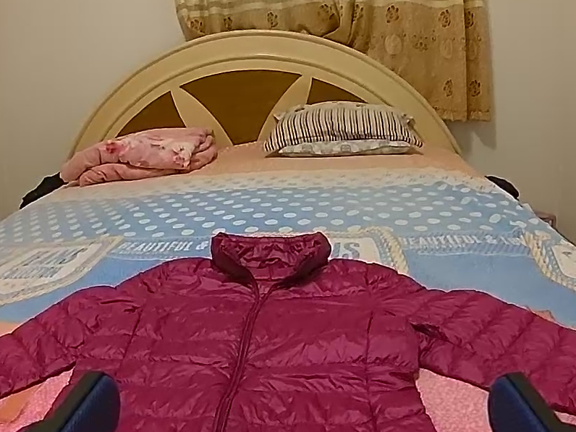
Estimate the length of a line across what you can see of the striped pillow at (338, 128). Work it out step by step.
True size: about 57.7 cm
Edge pixels: (271, 131), (414, 125)
Size in pixels = sqrt((414 - 271)^2 + (131 - 125)^2) = 143 px
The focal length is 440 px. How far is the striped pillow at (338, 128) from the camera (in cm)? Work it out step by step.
Distance from the camera = focal length * true size / size in pixels = 440 * 57.7 / 143 = 177.5 cm
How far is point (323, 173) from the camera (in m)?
1.43
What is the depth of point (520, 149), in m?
2.00
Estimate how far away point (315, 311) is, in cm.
59.1
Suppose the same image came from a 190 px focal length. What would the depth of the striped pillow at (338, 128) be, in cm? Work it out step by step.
Distance from the camera = focal length * true size / size in pixels = 190 * 57.7 / 143 = 76.7 cm
